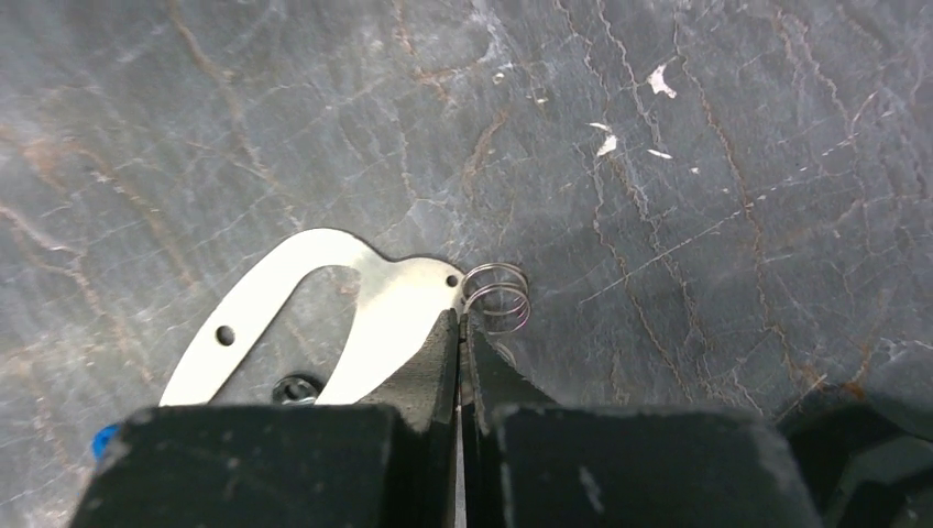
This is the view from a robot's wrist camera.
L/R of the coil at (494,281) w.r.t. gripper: right
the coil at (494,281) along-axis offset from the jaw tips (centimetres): 2
